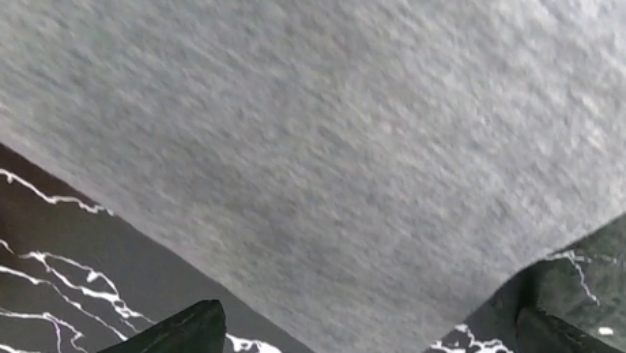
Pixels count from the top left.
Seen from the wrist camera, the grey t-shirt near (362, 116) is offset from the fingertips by 1 millimeter to the left.
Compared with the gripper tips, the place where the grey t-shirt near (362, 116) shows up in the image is higher.
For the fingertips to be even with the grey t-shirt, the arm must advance 5 millimeters.
